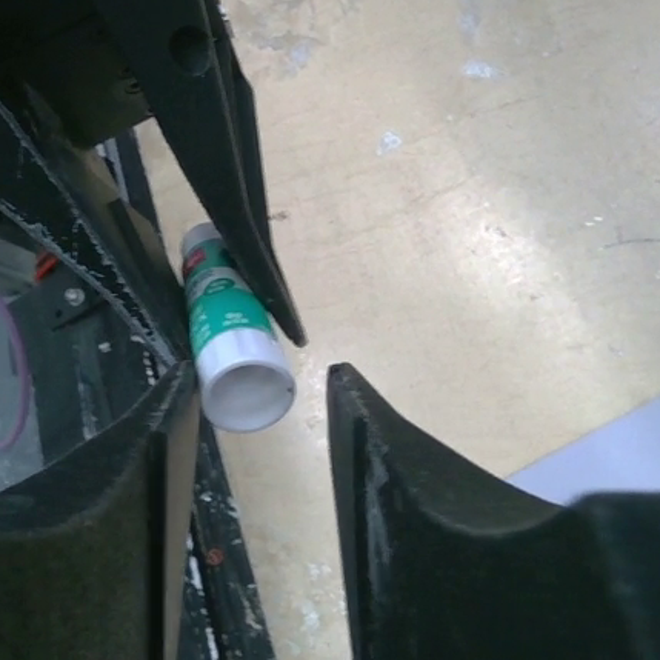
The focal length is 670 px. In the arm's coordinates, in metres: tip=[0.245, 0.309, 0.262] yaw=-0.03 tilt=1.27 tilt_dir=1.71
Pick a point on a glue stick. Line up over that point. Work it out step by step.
Glue stick: at (246, 379)
Spot straight below the gripper: (262, 422)
Gap right in the picture ≈ 0.005 m (measured in the arm's xy plane; from this camera angle, the point appears left of the landing spot)
Gap up in the picture ≈ 0.005 m
Picture right, in the arm's axes = (cos(yaw), sin(yaw)) = (cos(-0.03), sin(-0.03)) = (1.000, -0.030)
Picture up, in the arm's axes = (-sin(yaw), cos(yaw)) = (0.030, 1.000)
Move = gap right × picture right + gap up × picture up = 0.005 × (1.000, -0.030) + 0.005 × (0.030, 1.000) = (0.005, 0.005) m
Target = tip + move = (0.245, 0.309) + (0.005, 0.005) = (0.250, 0.314) m
Distance to move = √(0.005² + 0.005²) = 0.007 m
Lined up already (within 0.02 m)? 0.007 < 0.02, so yes
